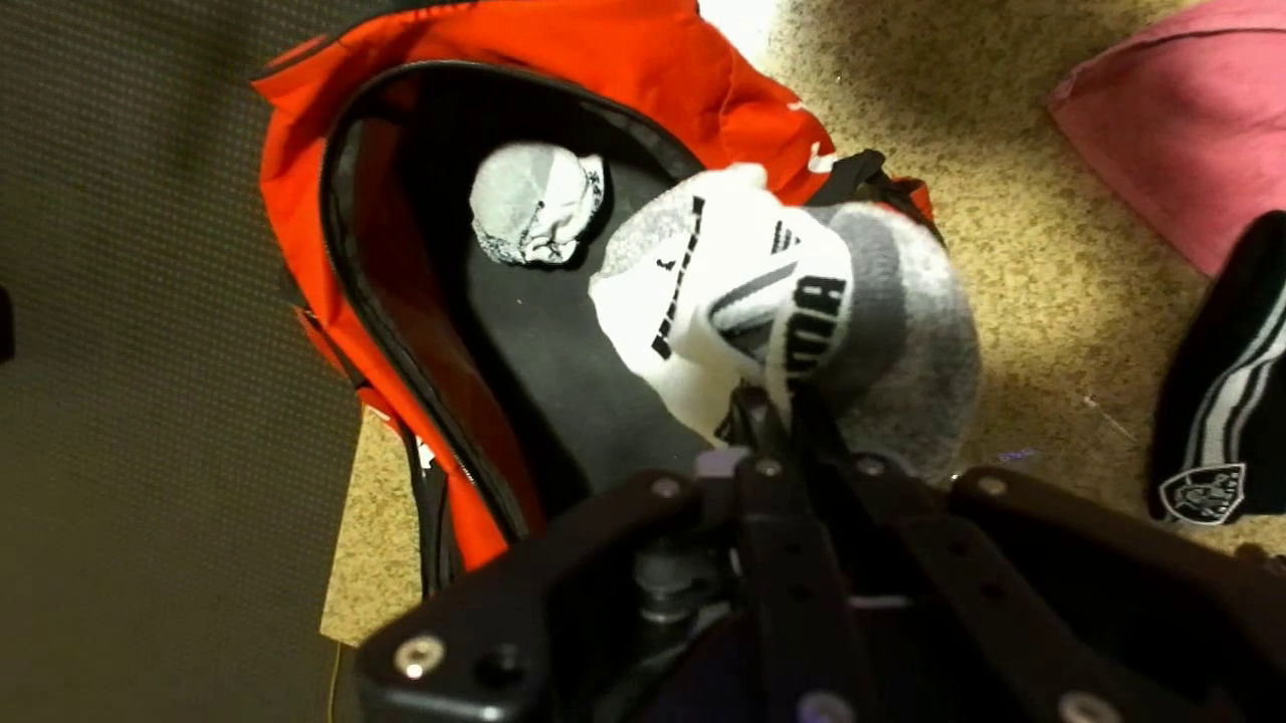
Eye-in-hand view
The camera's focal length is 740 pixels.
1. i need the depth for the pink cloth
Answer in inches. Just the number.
18.3
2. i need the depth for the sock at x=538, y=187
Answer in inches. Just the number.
19.2
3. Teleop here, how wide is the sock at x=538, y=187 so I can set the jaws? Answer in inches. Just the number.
3.6
